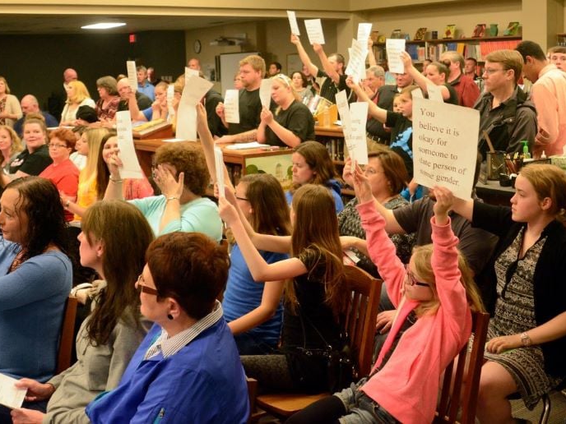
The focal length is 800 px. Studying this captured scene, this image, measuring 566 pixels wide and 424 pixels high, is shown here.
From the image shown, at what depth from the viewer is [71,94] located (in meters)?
8.73

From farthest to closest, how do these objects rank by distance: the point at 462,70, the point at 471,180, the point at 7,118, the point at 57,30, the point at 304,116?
the point at 57,30 → the point at 7,118 → the point at 462,70 → the point at 304,116 → the point at 471,180

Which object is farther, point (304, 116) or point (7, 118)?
point (7, 118)

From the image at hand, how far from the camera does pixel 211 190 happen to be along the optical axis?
5.25 metres

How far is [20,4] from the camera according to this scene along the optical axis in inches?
436

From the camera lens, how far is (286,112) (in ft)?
19.4

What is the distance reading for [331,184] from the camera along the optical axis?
4.27m

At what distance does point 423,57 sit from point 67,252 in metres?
11.3

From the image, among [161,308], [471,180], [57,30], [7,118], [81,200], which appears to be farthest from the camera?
[57,30]

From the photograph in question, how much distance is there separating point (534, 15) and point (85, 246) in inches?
408

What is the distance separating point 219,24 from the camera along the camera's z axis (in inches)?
661

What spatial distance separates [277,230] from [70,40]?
16.1 metres

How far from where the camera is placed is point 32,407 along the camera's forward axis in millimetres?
2609

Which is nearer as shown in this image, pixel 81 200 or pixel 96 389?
pixel 96 389

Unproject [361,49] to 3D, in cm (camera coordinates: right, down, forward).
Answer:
(59, -123, 604)

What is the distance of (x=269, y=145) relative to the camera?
6.07m

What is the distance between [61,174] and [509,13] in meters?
9.09

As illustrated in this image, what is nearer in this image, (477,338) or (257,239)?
(477,338)

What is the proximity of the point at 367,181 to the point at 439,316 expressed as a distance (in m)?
0.72

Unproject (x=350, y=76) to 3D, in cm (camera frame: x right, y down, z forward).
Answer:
(48, -96, 568)

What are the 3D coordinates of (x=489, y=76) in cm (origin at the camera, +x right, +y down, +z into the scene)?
(124, -82, 481)

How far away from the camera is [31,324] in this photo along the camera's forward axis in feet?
8.98

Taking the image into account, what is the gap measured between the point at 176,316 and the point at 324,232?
968 mm
